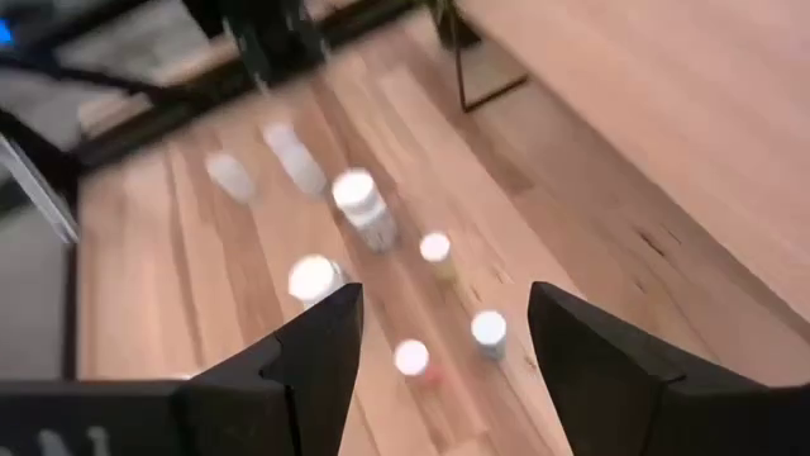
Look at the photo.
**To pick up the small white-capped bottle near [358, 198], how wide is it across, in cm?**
About 3.7 cm.

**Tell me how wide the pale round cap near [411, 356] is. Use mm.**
About 26 mm.

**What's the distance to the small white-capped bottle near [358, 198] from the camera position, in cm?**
About 37.3 cm.

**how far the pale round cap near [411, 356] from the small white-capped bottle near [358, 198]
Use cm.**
About 14.7 cm.

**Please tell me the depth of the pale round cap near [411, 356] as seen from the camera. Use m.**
About 0.316 m.

